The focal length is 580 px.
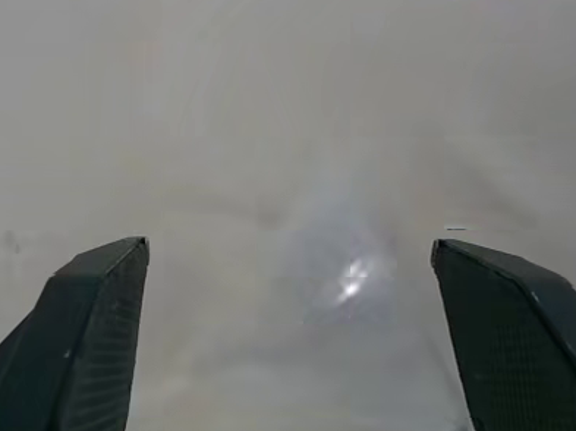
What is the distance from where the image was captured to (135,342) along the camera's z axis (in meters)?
0.09

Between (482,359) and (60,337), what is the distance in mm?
59

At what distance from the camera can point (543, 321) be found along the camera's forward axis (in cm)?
6.9

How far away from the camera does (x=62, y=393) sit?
0.06 m

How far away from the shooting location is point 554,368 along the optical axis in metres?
0.07

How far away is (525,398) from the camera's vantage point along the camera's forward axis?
0.242 feet

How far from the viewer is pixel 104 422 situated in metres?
0.07

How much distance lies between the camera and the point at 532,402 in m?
0.07

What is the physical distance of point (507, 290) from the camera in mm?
77

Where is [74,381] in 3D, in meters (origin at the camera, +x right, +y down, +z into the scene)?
(-0.024, 0.018, 0.062)

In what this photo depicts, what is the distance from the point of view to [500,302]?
8.0cm

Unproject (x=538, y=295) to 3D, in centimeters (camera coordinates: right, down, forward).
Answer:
(3.1, 1.0, 7.2)

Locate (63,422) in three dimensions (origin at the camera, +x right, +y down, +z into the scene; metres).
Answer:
(-0.024, 0.022, 0.060)
